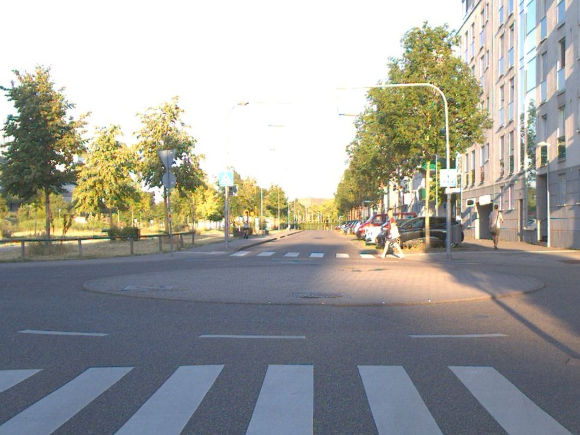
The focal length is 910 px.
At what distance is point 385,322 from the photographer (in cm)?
1439

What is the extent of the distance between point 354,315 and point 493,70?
140 feet

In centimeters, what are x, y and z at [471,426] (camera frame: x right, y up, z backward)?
(145, -159, -714)

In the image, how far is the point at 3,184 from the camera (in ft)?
110

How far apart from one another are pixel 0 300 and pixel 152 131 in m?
25.9

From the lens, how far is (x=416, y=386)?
8838 mm

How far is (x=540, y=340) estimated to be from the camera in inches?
489

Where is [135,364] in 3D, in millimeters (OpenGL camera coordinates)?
(-1751, -1605, -10475)

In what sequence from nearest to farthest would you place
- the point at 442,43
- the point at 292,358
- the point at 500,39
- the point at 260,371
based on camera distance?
the point at 260,371 < the point at 292,358 < the point at 442,43 < the point at 500,39

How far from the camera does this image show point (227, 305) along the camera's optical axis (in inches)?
662

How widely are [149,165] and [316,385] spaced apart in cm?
3351

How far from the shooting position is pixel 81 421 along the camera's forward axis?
7433mm

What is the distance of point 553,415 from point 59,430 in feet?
13.2

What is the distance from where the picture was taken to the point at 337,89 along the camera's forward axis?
33437 mm

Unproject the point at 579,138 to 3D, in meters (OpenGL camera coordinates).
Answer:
(11.88, 3.11, -36.74)

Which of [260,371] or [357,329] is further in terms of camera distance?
[357,329]

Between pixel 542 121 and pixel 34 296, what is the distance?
30.5m

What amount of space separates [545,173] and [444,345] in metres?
32.8

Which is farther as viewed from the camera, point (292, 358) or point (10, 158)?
point (10, 158)

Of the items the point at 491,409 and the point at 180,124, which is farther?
the point at 180,124

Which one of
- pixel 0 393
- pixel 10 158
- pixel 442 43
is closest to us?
pixel 0 393

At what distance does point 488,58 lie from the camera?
190 ft

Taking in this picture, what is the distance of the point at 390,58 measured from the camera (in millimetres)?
39163
